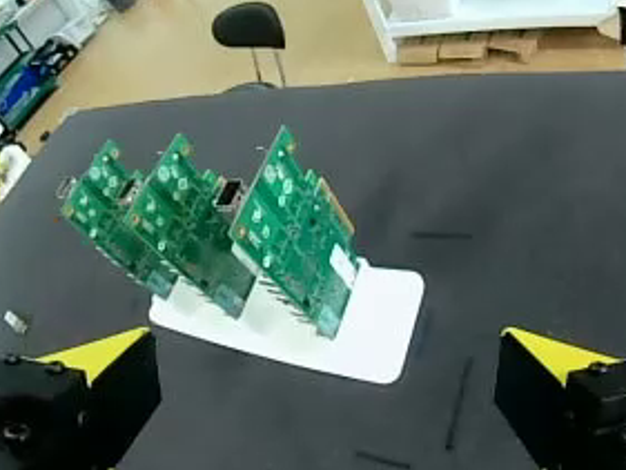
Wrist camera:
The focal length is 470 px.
**Question:** What distance is the spot at (x=123, y=5) from the camera at in millimetres?
**Answer:** 3961 millimetres

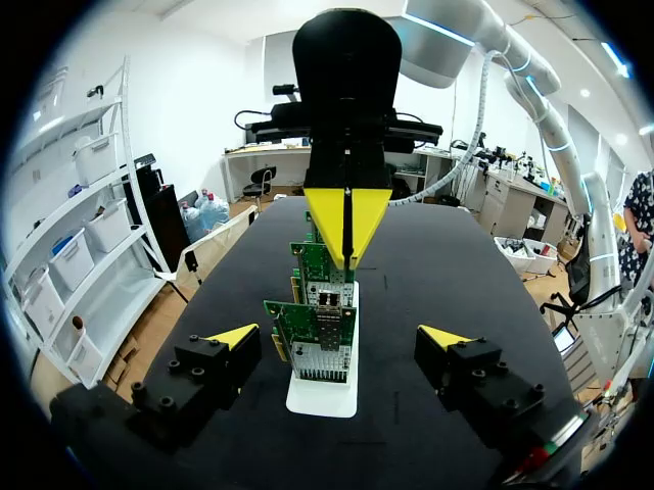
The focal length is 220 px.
**Question:** What distance is the spot at (x=258, y=148) from the camera at in millimetres?
**Answer:** 2457 millimetres

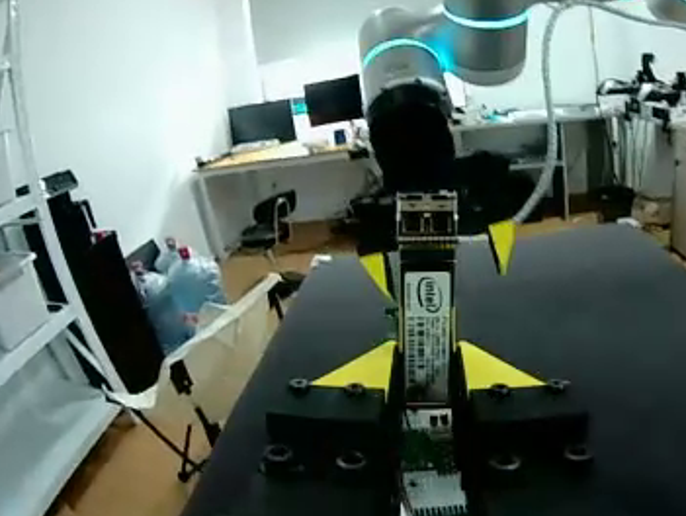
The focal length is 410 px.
**Question:** What distance is the spot at (x=620, y=124) from the camera at in millimetres?
**Answer:** 2199 millimetres

